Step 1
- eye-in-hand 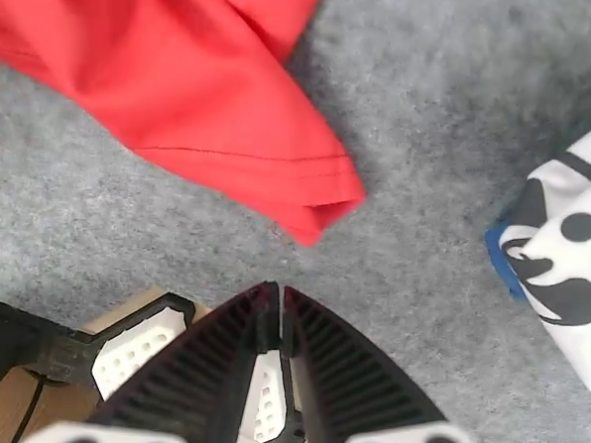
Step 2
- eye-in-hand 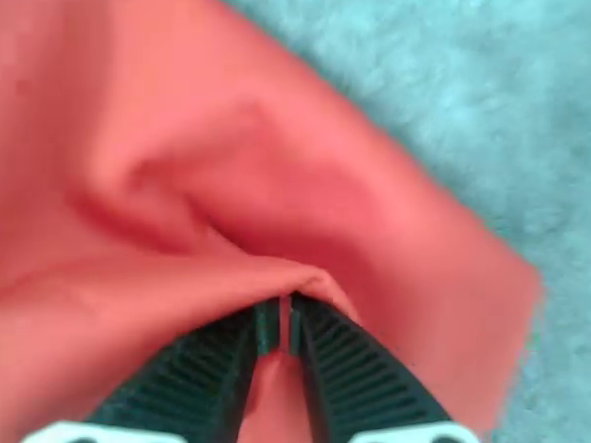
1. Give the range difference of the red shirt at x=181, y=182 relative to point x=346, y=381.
3.7 cm.
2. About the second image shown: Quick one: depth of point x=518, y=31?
13.3 cm.
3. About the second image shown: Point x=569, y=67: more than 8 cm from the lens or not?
Yep.
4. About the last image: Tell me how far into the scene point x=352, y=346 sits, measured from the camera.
10.4 cm.
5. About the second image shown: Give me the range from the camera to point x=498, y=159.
14.8 cm.
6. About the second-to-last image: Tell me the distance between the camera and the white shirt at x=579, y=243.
13.6 cm.
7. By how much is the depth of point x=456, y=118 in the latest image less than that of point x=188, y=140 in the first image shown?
3.4 cm.
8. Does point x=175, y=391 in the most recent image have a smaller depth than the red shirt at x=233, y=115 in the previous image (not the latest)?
Yep.
